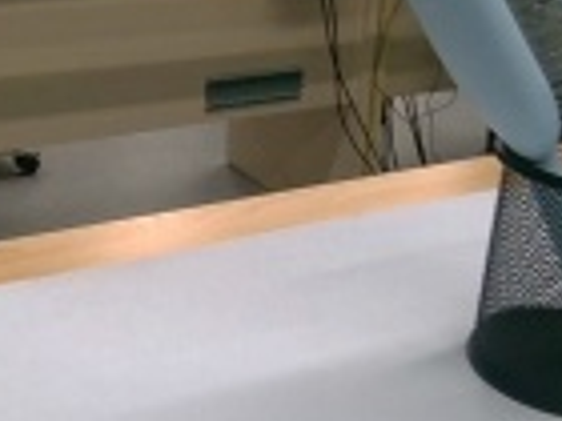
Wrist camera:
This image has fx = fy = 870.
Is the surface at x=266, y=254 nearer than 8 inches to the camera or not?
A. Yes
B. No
B
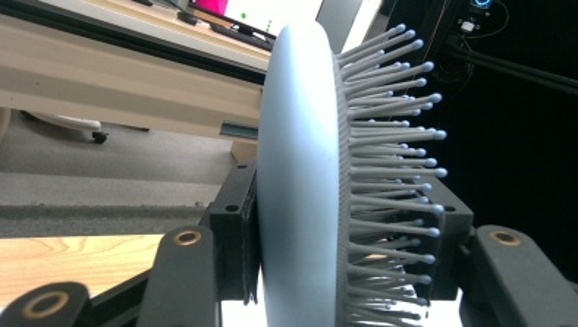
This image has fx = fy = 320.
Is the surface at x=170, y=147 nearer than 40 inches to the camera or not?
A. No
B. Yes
A
